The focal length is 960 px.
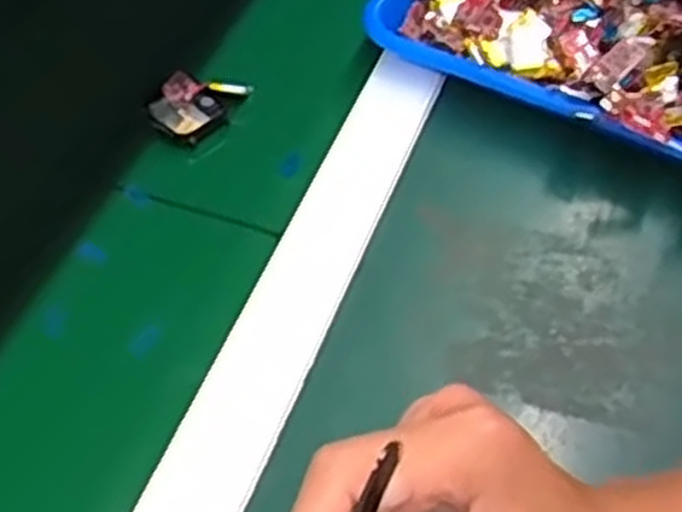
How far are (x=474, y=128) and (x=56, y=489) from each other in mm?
275

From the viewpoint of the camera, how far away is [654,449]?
0.417 meters

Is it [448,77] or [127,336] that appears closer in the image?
[127,336]

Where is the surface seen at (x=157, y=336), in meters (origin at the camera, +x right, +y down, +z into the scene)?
(-0.084, 0.036, 0.462)

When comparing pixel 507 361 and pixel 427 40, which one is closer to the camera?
pixel 507 361

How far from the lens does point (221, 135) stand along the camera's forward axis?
0.542 metres

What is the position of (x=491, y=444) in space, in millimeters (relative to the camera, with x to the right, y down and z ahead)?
(46, 57, 295)

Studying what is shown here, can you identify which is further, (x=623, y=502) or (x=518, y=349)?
(x=518, y=349)

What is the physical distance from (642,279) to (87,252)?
27.7 cm

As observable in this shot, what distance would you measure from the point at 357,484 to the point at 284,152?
0.280 meters

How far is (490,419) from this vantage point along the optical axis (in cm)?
29.9

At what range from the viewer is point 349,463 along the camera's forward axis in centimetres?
28.6

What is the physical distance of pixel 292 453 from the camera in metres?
0.421

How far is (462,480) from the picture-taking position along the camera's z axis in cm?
29.0

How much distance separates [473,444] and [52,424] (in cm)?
21.6

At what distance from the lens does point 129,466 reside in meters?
0.426

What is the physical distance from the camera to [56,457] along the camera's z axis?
42.6 centimetres

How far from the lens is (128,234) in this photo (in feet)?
1.648

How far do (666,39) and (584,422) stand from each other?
20.8 cm

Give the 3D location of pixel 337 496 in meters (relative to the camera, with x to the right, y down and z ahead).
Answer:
(0.000, 0.069, 0.285)

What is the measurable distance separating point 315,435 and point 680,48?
0.904 feet

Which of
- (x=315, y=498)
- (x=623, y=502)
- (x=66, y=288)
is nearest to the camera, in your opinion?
(x=315, y=498)

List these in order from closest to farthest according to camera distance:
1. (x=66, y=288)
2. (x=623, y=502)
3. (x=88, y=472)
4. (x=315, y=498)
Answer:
(x=315, y=498), (x=623, y=502), (x=88, y=472), (x=66, y=288)
